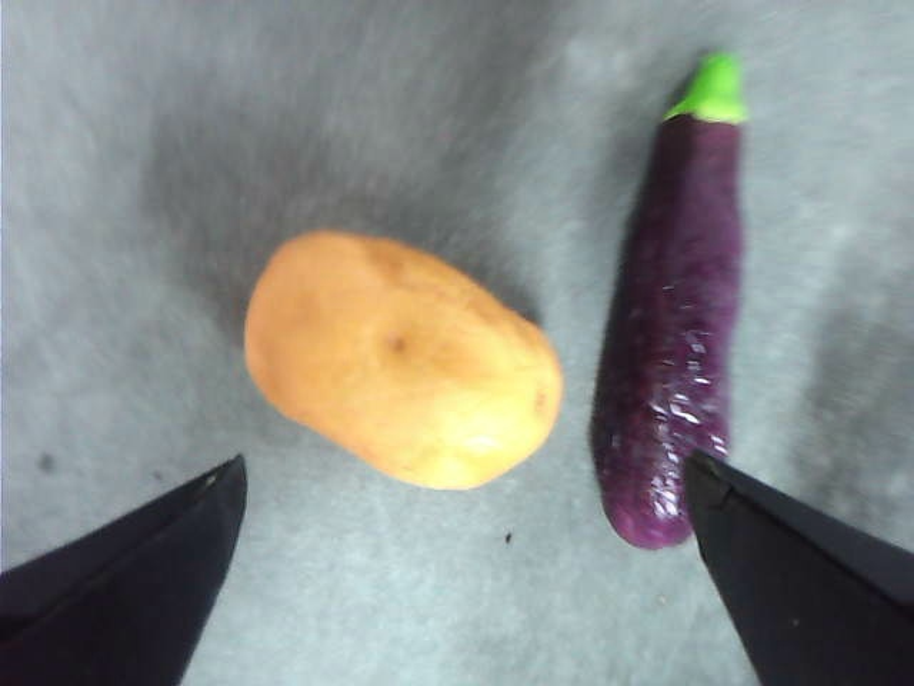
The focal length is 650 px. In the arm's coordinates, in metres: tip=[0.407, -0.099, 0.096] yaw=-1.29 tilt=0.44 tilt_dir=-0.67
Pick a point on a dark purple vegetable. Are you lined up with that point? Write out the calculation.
Dark purple vegetable: pixel (661, 403)
Going straight down, the gripper lands at: (427, 442)
Gap right in the picture ~ 0.083 m
Gap up in the picture ~ 0.000 m
Picture right, in the arm's axes = (cos(yaw), sin(yaw)) = (cos(-1.29), sin(-1.29)) = (0.277, -0.961)
Picture up, in the arm's axes = (-sin(yaw), cos(yaw)) = (0.961, 0.277)
Move = gap right * picture right + gap up * picture up = 0.083 * (0.277, -0.961) + 0.000 * (0.961, 0.277) = (0.023, -0.080) m
Goal = tip + move = (0.407, -0.099) + (0.023, -0.080) = (0.430, -0.179) m
Distance to move = sqrt(0.023**2 + (-0.080)**2) = 0.083 m
Lined up (within 0.02 m)? 0.083 >= 0.02, so no
